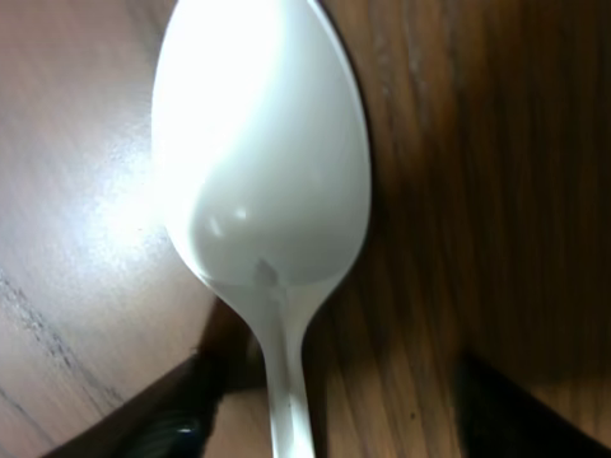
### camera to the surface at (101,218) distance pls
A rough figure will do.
Roughly 82 millimetres.

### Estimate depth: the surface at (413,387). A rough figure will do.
Roughly 97 millimetres.

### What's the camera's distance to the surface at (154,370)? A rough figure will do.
Roughly 98 millimetres.

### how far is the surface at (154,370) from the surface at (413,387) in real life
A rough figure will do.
Roughly 61 millimetres.

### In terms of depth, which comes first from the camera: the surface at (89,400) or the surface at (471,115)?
The surface at (471,115).

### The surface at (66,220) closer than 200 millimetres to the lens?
Yep.

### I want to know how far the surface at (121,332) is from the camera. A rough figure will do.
Roughly 94 millimetres.

